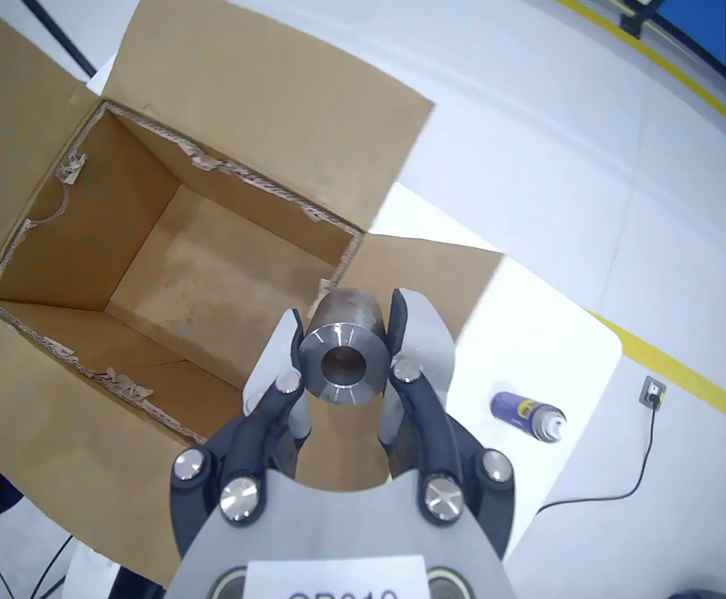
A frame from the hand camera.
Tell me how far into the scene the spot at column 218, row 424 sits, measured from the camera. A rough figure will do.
The camera is 27 cm from the spot at column 218, row 424.

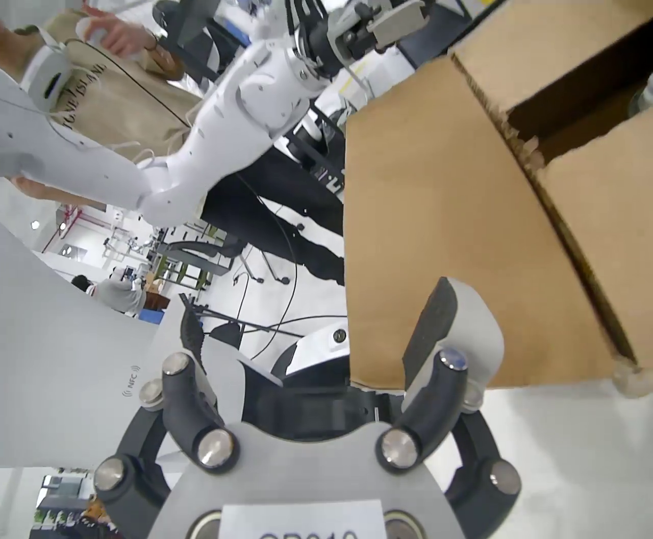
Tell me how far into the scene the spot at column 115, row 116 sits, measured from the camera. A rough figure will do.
The camera is 58 cm from the spot at column 115, row 116.

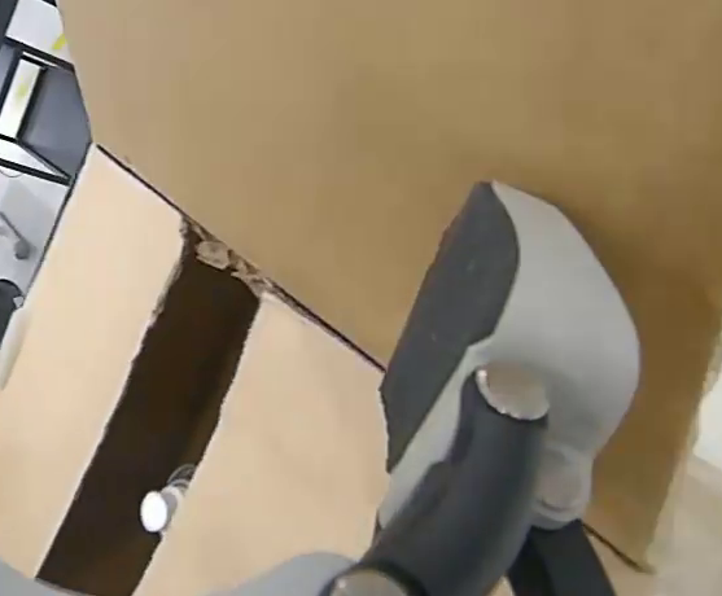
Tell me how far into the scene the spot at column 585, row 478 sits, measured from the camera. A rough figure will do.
The camera is 9 cm from the spot at column 585, row 478.

